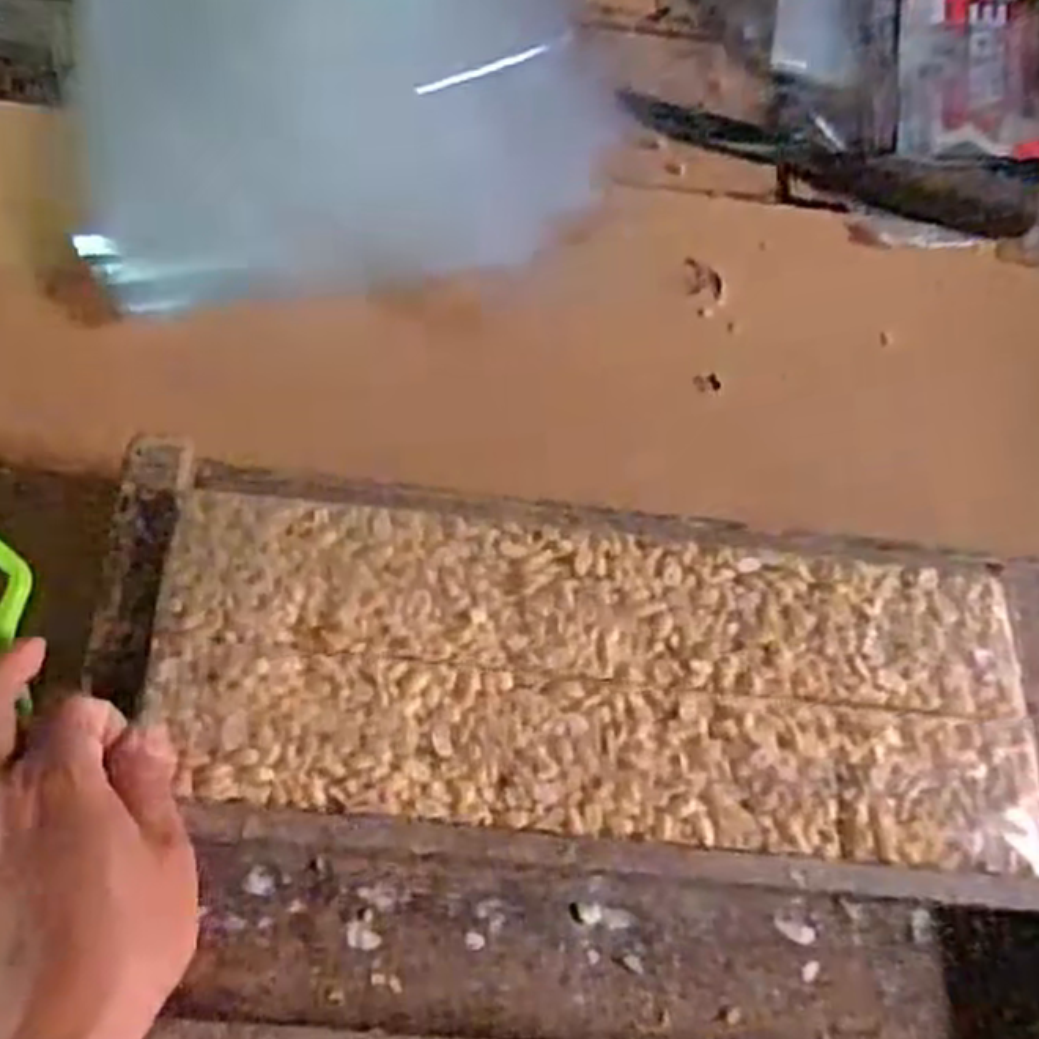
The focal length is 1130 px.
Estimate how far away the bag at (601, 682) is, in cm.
48.8
